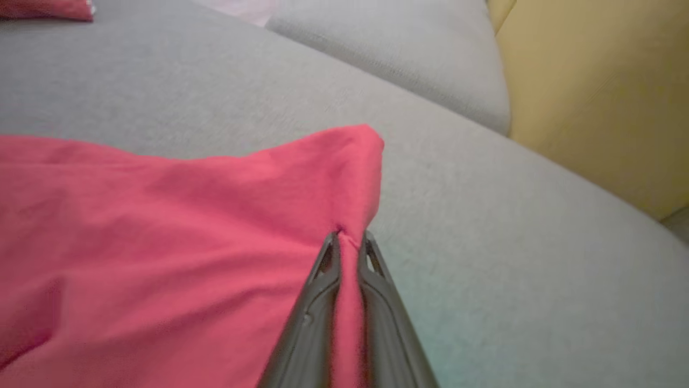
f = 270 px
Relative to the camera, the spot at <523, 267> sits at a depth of 22 cm.
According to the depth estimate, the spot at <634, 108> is 37 cm from the camera.
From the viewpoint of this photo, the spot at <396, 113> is 34 cm away.
